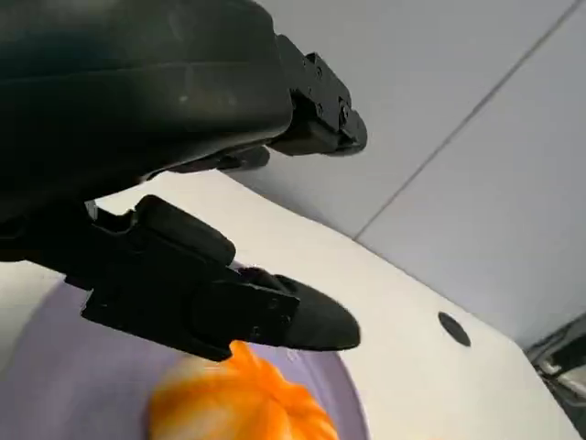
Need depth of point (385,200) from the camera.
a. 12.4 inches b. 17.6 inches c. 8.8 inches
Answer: b.
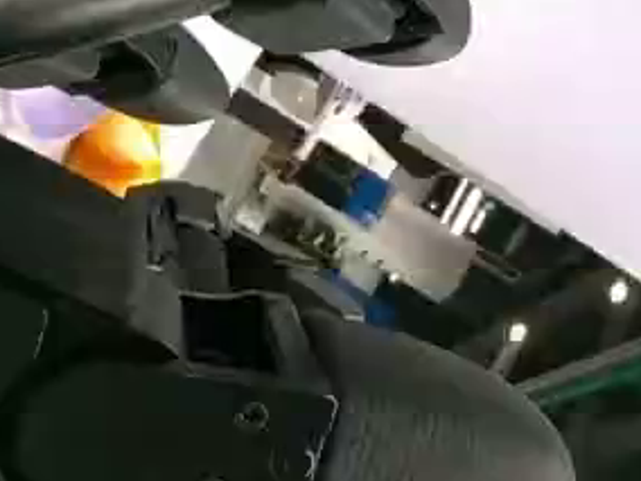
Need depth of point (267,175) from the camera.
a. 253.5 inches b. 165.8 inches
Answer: b.
